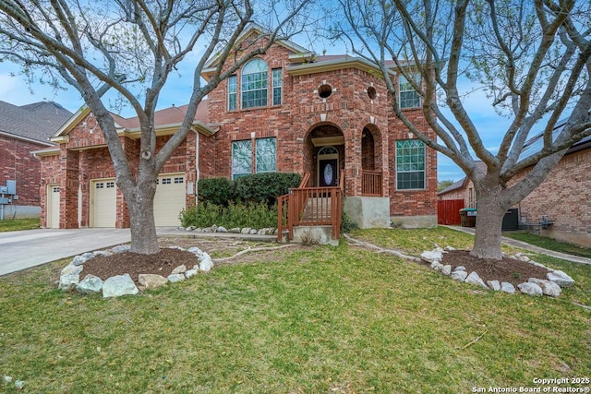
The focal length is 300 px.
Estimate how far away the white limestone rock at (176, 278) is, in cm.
470.3
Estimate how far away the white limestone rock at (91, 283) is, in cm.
422.7
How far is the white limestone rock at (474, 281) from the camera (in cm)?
486.3
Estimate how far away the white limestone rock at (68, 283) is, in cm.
437.9
